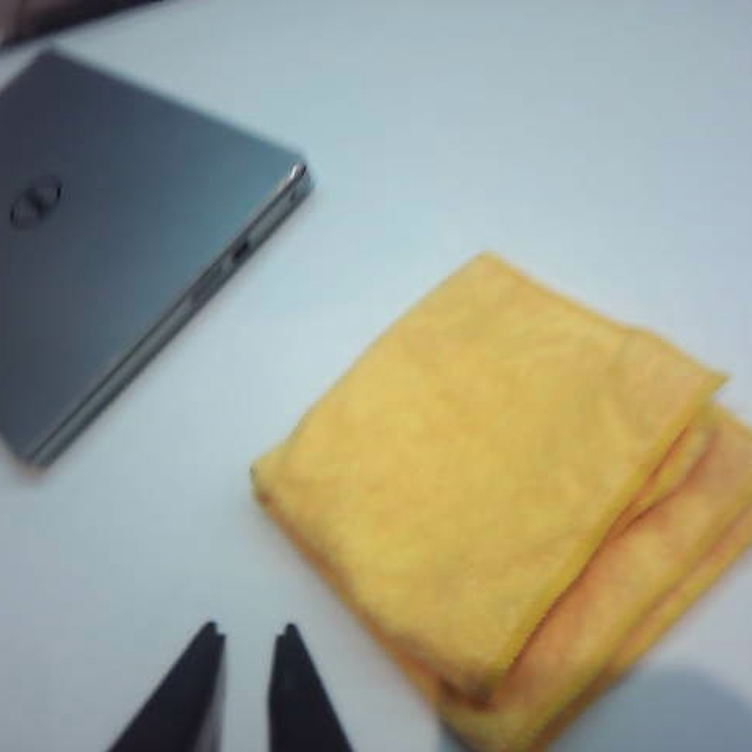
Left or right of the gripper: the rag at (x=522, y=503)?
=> right
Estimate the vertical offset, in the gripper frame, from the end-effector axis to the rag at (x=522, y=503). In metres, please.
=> down by 0.09 meters
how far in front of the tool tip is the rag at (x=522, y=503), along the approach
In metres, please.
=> approx. 0.14 meters
